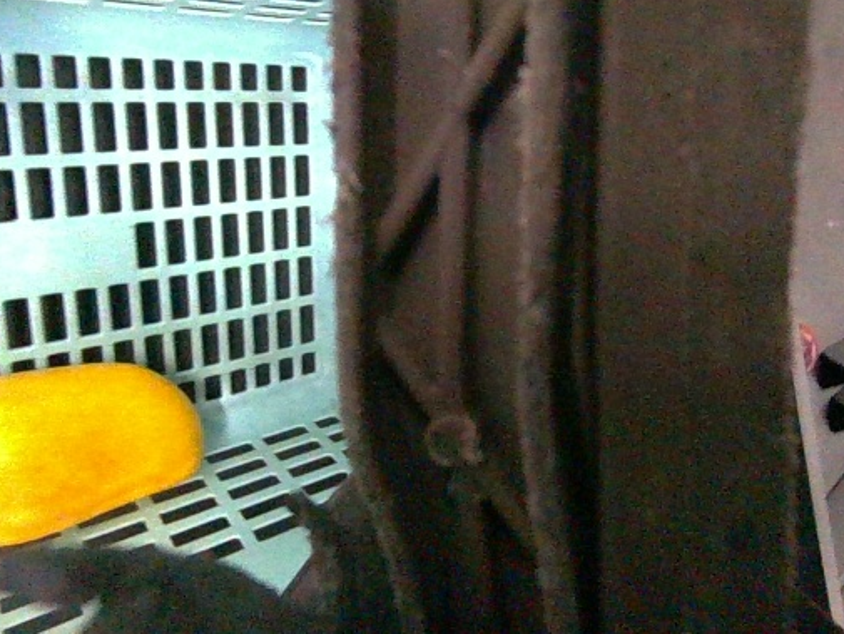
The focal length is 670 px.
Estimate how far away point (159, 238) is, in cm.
30.7
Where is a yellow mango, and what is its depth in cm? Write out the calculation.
Position in the image: (7, 459)
Edge pixels: (32, 371), (56, 530)
Apparent span = √((56 - 32)² + (530 - 371)²) = 161 px
Real span ≈ 6.1 cm
Distance = focal length × real span / apparent span = 670 × 6.1 / 161 = 25.4 cm
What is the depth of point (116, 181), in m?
0.294
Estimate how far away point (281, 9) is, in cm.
30.2
